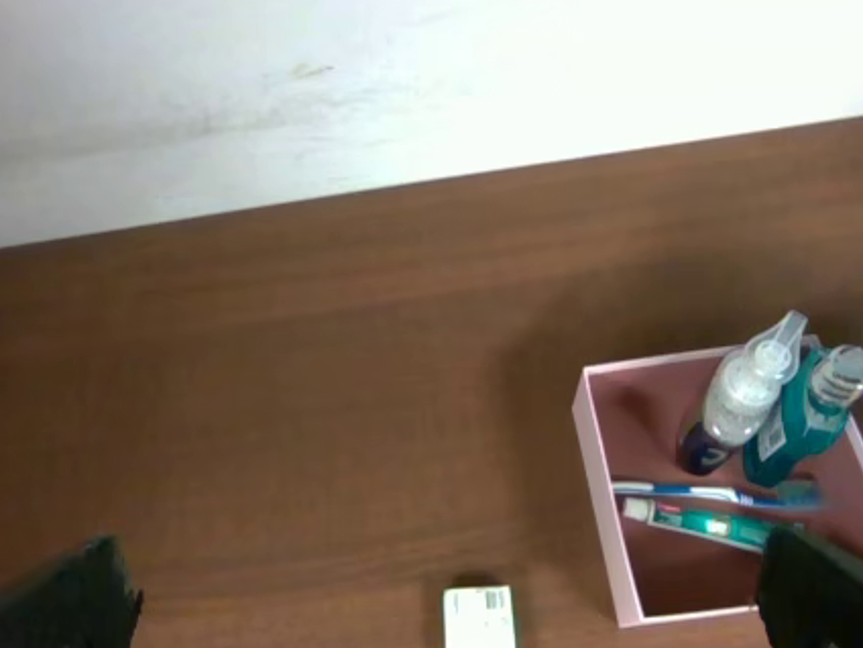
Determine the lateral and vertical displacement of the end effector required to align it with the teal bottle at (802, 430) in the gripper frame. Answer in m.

0.244 m right; 0.192 m down

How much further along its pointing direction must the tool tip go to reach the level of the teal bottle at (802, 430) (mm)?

314 mm

